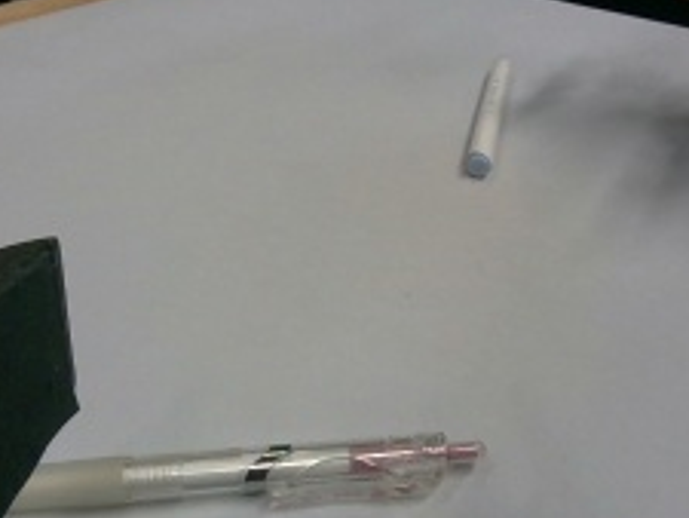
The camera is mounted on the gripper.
**Question:** Guess how far pixel (x=662, y=87) is from the lens. Tell me briefly.
**Answer:** 434 mm from the camera.

**Question:** Pixel (x=307, y=7) or pixel (x=522, y=136): which one is nearer the camera? Tell me briefly.
**Answer:** Pixel (x=522, y=136), it seems.

**Question:** How far does the camera sit from pixel (x=408, y=369)? Tell me briefly.
**Answer:** Close to 218 mm.

**Question:** Which is at less depth: pixel (x=320, y=363) or pixel (x=267, y=124)? Tell me briefly.
**Answer:** pixel (x=320, y=363)

**Question:** What distance is there between pixel (x=408, y=369) and pixel (x=662, y=87)? Tell me briefly.
**Answer:** Approximately 322 mm.

**Question:** I want to know how far pixel (x=99, y=488) is from the camera. Tell me briefly.
**Answer:** Looks like 172 mm.

